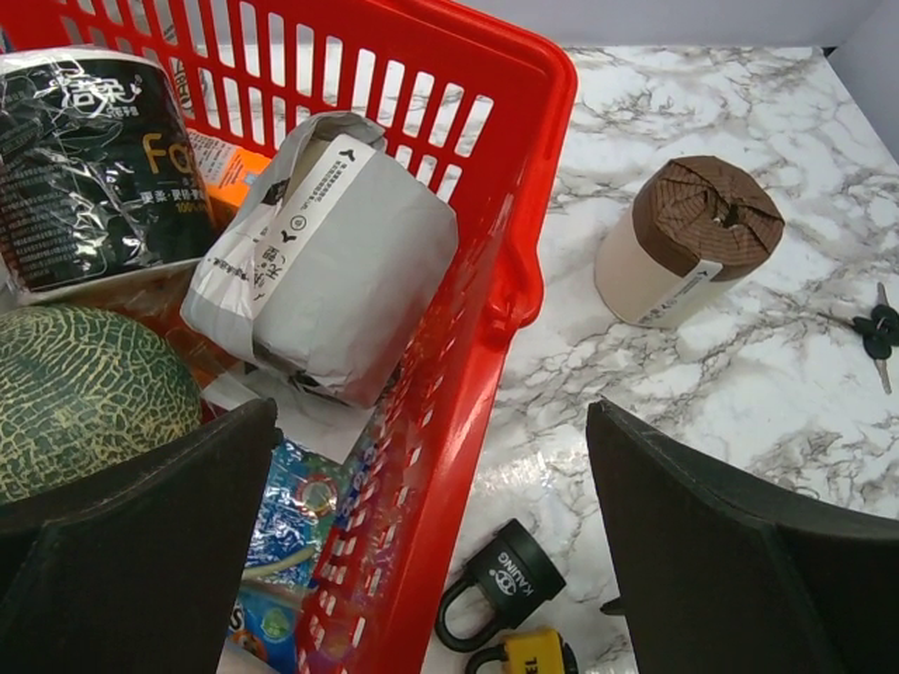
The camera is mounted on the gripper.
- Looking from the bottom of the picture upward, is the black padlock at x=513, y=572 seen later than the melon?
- no
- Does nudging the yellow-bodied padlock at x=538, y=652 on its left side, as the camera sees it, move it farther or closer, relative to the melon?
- farther
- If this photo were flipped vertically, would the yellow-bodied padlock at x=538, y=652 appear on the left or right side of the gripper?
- right
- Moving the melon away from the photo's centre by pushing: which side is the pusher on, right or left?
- right
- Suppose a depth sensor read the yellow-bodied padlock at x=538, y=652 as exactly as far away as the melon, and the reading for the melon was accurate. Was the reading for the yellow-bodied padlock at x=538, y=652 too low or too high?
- too low
